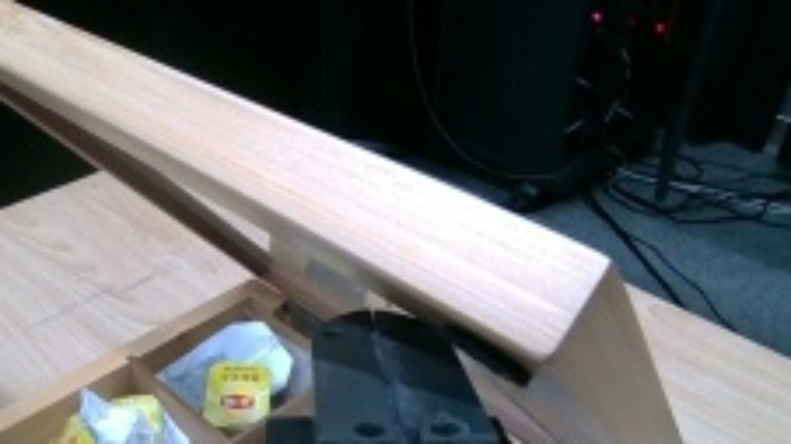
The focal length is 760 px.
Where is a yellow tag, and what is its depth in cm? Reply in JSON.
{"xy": [236, 403], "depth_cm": 33.2}
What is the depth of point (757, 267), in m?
1.60
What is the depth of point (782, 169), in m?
1.95
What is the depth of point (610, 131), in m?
1.85
